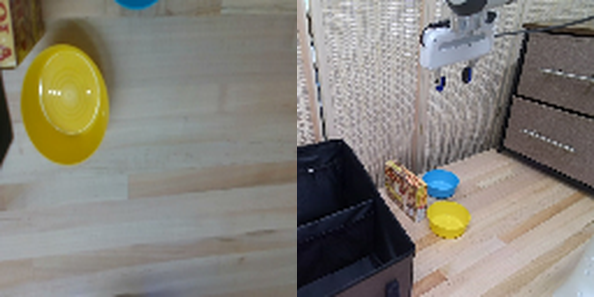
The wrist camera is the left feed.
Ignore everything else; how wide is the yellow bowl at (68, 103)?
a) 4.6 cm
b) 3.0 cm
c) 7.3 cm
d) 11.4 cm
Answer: d
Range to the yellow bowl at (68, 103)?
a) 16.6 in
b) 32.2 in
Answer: a
